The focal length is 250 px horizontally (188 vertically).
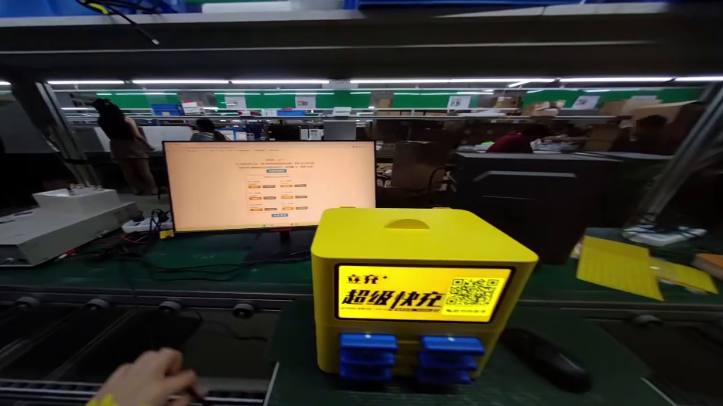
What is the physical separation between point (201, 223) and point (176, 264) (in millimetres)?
153

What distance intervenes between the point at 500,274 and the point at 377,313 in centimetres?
14.6

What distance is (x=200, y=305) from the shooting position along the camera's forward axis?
51.2 cm

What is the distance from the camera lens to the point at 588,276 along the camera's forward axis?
2.268ft

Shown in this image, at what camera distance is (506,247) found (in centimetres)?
28.6

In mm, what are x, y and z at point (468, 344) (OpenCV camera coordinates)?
(128, 229, 309)

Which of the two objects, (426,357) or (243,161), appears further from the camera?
(243,161)

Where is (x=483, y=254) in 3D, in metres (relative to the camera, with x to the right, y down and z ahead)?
(0.124, 0.071, 0.268)

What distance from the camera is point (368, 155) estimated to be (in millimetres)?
678

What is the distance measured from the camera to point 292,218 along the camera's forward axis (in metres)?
0.65

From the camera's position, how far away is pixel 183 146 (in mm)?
569

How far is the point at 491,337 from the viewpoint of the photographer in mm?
325

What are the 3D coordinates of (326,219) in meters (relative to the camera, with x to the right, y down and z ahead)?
(-0.052, 0.031, 0.355)

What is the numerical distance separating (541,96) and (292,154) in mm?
4358

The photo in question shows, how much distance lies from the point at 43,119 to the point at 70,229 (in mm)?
519

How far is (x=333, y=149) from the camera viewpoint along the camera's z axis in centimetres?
65.8

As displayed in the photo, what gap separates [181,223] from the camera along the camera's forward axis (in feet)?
1.97

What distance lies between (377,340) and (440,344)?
0.08 m

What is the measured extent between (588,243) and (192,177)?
3.950ft
